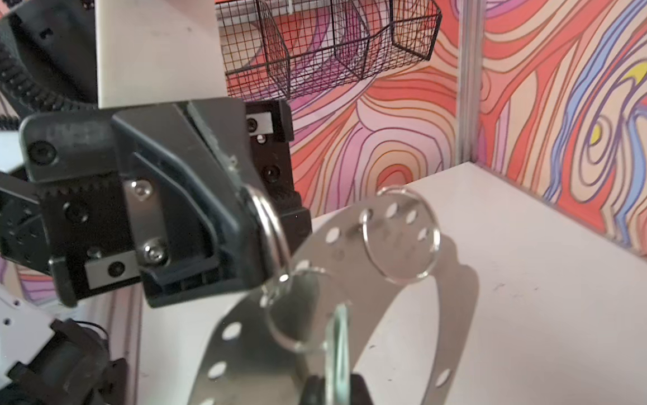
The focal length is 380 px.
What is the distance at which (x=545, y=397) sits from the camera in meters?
0.41

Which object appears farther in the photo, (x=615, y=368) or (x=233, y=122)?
(x=615, y=368)

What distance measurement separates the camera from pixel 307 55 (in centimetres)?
62.8

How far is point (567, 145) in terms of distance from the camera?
2.119ft

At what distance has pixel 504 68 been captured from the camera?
0.73 meters

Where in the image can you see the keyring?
[300, 311]

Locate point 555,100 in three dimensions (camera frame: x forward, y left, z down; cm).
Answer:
(64.5, -40.7, -16.8)

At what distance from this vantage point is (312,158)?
0.76 meters

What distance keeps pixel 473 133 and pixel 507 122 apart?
3.83 inches

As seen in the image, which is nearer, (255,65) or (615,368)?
(615,368)

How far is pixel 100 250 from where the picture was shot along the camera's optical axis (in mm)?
146

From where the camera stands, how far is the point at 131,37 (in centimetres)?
12.9

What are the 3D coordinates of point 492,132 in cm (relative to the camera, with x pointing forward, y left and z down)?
(80.5, -36.7, -14.3)

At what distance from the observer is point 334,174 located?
79.5 centimetres

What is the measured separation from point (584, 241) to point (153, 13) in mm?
673

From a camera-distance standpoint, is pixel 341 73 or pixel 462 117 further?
pixel 462 117

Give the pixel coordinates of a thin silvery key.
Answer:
[339, 347]

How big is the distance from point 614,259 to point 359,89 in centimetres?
49.4

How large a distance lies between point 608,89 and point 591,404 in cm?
42.2
